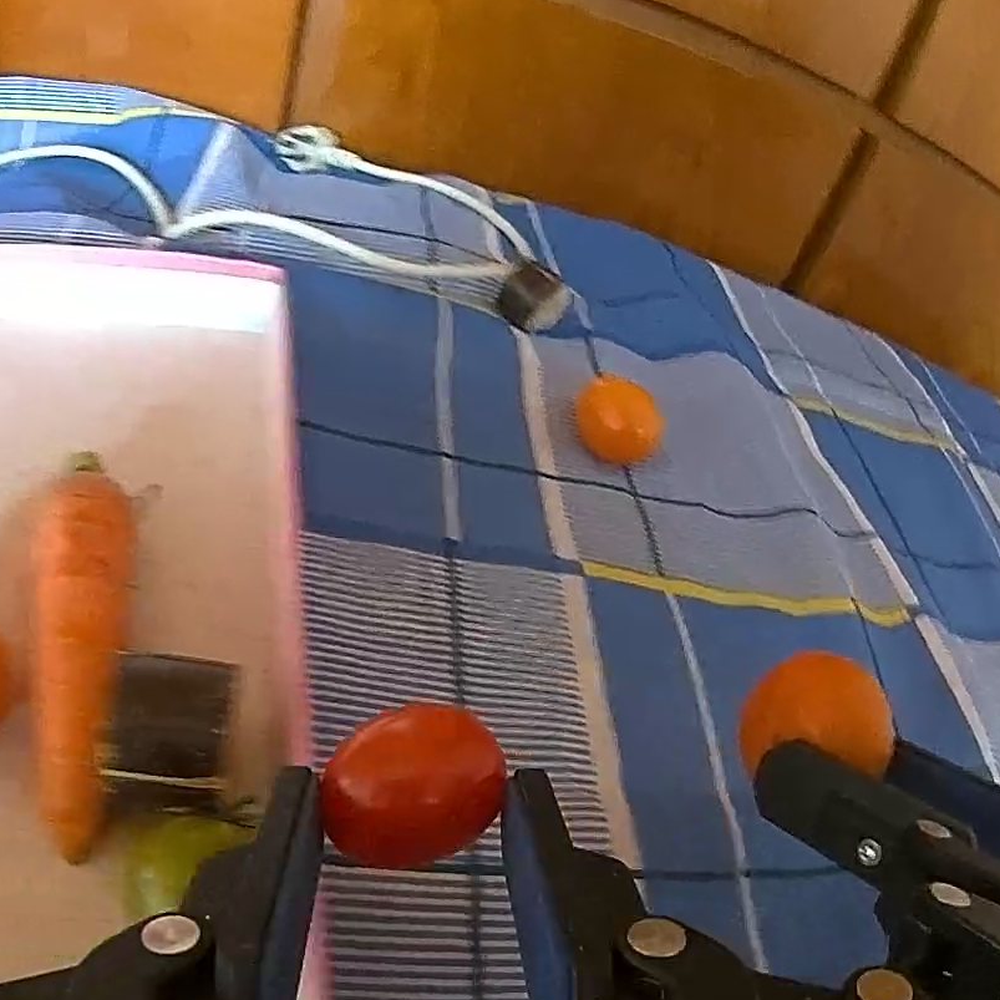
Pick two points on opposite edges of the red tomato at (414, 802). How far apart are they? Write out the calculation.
Actual span ≈ 2.7 cm
Edges: (414, 704), (414, 869)
Span in the image = 869 - 704 = 165 px
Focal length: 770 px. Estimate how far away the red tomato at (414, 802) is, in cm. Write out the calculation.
Distance from the camera = focal length * actual span / span in the image = 770 * 2.7 / 165 = 12.6 cm
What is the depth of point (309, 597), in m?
0.218
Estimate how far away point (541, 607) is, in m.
0.237
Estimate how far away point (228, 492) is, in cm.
23.1
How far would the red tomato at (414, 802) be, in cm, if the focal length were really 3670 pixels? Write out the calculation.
Distance from the camera = focal length * actual span / span in the image = 3670 * 2.7 / 165 = 60.1 cm
